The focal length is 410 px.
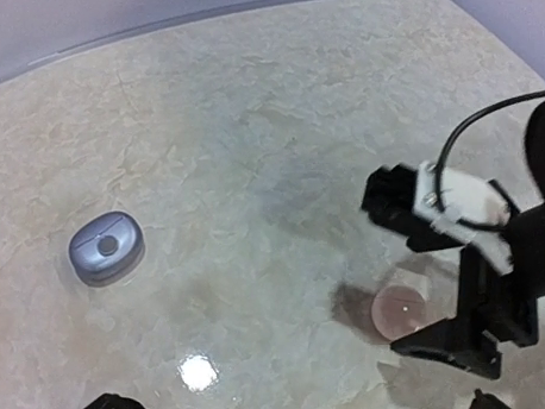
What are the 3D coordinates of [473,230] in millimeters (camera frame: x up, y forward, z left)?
(-15, 219, -118)

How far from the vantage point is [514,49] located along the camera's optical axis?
700 millimetres

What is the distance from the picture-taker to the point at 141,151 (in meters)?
0.384

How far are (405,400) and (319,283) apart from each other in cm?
12.2

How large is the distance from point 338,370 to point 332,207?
153mm

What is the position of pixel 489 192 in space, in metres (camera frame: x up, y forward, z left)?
(0.009, 0.233, -0.138)

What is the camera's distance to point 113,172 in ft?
1.200

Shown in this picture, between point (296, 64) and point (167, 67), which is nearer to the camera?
point (167, 67)

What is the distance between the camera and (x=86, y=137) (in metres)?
0.384

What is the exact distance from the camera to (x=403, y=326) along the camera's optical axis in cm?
32.0

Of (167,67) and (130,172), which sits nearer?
(130,172)

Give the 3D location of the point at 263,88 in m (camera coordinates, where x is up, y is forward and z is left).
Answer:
(0.135, 0.459, 0.011)

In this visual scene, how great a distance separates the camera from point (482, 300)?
0.658ft

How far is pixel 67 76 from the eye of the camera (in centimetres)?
43.0

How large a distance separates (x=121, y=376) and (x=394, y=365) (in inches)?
8.49

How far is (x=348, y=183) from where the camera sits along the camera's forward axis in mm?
399

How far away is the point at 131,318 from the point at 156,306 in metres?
0.022

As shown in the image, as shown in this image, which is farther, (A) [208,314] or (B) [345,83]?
(B) [345,83]

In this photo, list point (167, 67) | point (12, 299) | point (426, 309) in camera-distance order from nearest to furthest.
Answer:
point (12, 299), point (426, 309), point (167, 67)

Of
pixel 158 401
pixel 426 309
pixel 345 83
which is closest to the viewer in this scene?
pixel 158 401

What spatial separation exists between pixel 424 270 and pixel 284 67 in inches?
11.66

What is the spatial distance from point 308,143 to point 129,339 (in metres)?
0.261

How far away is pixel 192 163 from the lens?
38.5 cm
